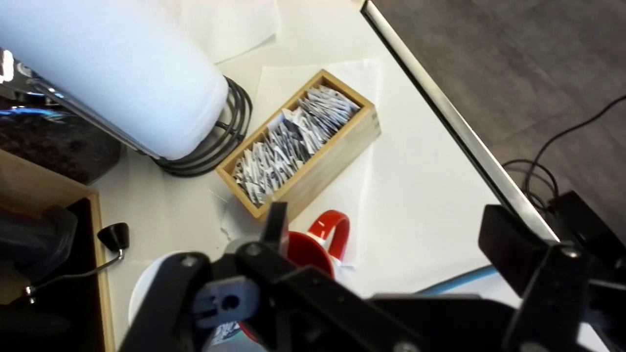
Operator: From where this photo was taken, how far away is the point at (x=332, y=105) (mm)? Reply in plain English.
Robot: Relative to the camera, the point at (x=332, y=105) sits at a depth of 407 mm.
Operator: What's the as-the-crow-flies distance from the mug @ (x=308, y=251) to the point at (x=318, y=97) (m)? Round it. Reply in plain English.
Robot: The Euclidean distance from the mug @ (x=308, y=251) to the point at (x=318, y=97) measures 0.19 m.
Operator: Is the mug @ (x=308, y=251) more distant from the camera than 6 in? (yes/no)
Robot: Yes.
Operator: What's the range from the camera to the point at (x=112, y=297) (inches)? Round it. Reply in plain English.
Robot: From the lens, the point at (x=112, y=297) is about 19 in away.
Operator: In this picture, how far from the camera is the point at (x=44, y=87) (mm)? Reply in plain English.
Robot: The camera is separated from the point at (x=44, y=87) by 365 mm.
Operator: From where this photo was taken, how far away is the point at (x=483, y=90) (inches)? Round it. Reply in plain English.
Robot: The point at (x=483, y=90) appears at a camera distance of 57 in.
